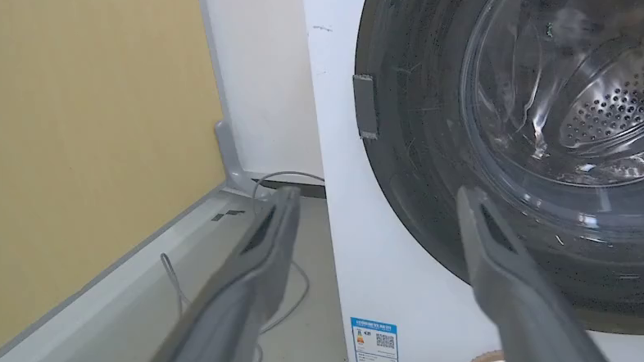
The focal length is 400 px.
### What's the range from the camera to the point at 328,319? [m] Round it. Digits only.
0.79

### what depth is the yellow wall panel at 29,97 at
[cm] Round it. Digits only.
74

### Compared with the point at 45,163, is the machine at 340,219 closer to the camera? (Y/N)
Y

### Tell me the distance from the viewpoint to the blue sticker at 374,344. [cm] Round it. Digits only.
60

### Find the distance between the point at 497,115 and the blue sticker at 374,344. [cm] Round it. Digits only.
38

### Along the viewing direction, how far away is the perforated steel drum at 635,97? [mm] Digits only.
353

